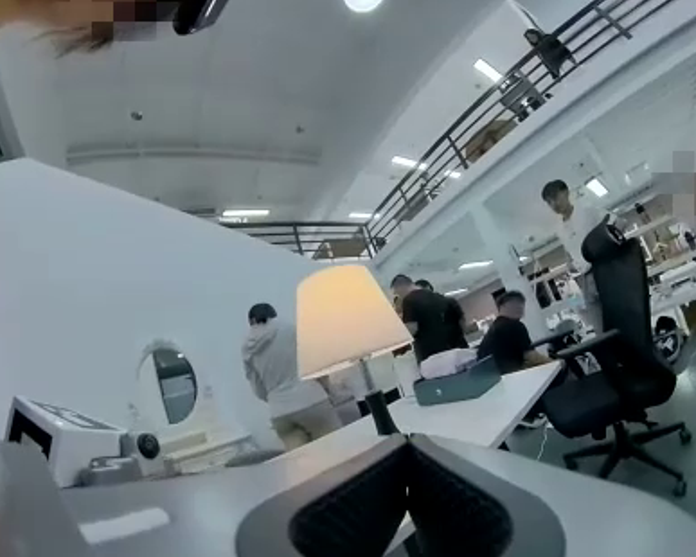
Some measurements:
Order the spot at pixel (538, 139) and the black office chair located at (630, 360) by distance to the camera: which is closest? The black office chair located at (630, 360)
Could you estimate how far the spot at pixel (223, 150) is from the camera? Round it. ~565 cm
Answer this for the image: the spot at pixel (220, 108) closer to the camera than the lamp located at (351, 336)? No
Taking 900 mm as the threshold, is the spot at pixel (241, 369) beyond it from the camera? Yes
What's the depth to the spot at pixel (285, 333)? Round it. ~142 cm
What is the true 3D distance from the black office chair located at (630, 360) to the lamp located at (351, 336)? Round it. ~117 cm
